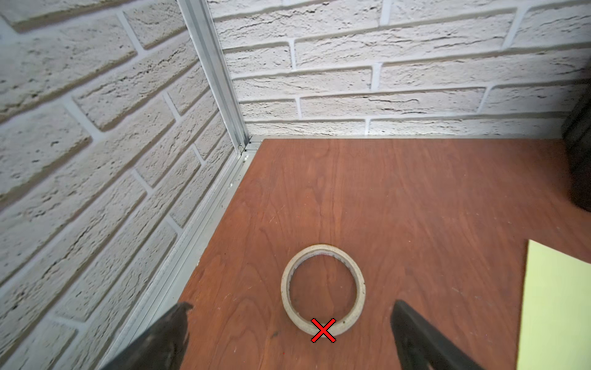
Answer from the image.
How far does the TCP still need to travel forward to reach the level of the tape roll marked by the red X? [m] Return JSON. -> {"value_m": 0.065}
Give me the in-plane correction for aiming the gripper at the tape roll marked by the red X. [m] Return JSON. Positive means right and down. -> {"right_m": 0.032, "down_m": 0.124}
